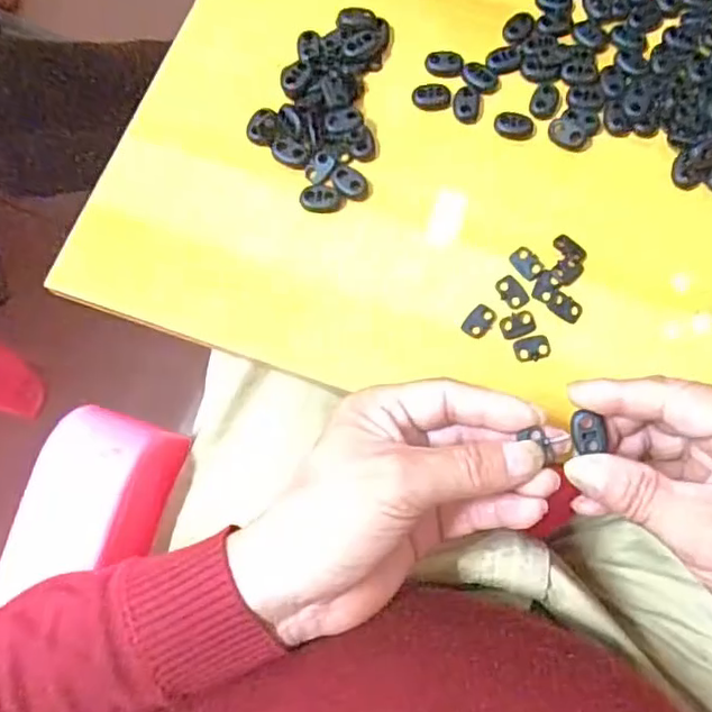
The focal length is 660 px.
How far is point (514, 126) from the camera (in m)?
0.37
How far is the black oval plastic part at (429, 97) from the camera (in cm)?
37.4
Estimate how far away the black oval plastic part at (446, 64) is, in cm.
37.9
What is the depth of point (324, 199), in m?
0.36
